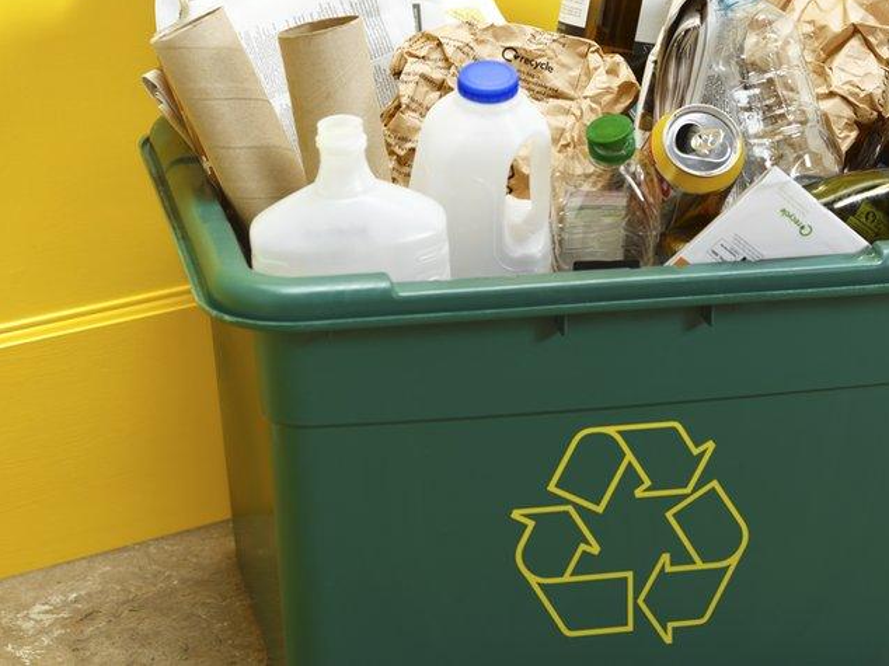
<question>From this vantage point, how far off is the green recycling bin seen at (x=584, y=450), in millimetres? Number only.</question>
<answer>1337</answer>
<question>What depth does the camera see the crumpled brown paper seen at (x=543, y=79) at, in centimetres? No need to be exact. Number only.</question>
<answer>151</answer>
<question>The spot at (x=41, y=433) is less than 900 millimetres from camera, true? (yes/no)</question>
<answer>No.</answer>
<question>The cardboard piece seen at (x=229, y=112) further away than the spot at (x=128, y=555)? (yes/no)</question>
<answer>No.</answer>
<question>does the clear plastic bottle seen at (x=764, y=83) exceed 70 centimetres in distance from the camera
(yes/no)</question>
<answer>Yes.</answer>
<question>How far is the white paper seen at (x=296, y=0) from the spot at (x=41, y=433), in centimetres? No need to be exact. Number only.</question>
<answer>40</answer>
